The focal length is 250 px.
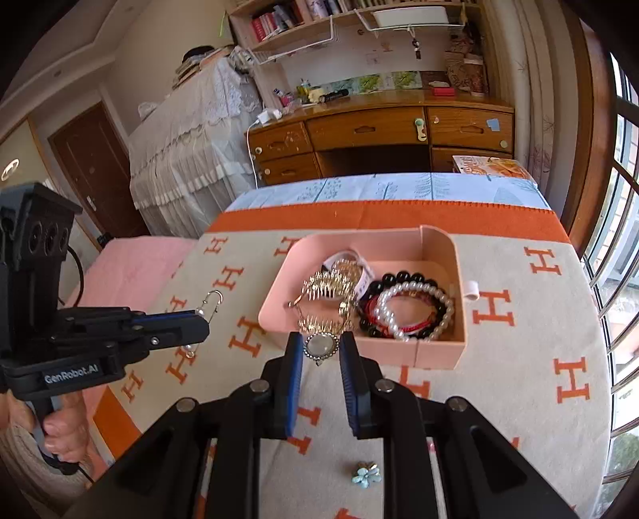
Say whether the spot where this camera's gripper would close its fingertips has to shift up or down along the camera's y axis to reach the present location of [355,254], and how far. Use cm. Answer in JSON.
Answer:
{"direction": "up", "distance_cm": 5.8}

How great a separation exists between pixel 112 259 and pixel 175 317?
151.3 centimetres

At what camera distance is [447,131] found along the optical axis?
68.4 cm

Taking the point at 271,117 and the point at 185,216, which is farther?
the point at 185,216

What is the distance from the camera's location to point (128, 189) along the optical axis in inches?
90.72

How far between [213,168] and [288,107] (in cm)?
54.4

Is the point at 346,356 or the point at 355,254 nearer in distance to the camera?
the point at 346,356

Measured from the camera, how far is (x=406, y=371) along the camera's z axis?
189mm

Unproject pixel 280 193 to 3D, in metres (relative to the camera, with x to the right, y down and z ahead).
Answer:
(-0.088, -0.180, 0.510)

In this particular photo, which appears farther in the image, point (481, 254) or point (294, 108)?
point (294, 108)

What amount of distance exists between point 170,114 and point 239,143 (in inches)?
27.27

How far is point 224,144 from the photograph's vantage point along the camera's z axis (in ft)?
3.52

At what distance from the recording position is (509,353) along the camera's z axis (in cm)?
16.2

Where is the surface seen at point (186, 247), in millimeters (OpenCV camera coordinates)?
(-485, -100, 785)

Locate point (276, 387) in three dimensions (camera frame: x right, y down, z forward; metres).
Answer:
(-0.016, 0.041, 0.080)

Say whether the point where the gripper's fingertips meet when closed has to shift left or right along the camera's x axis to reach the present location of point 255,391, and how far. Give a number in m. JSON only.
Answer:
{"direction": "left", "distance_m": 0.024}

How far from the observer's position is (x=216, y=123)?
3.421 feet

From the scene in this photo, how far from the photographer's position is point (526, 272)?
20.5cm

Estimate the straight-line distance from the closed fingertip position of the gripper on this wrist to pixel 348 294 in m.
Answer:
0.10

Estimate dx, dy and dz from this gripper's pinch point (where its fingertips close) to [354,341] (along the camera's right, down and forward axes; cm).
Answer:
(1.4, -0.6, -1.9)

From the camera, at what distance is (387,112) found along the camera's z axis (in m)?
0.73

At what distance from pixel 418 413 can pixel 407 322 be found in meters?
0.16

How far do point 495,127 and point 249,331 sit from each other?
96.1 centimetres

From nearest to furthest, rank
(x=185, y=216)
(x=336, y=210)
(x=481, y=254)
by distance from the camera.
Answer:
(x=481, y=254) < (x=336, y=210) < (x=185, y=216)

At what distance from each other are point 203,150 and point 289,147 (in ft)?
1.63

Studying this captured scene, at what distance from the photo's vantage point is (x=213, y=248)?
431mm

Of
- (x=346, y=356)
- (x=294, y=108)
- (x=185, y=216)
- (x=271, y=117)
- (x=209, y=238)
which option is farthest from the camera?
(x=185, y=216)
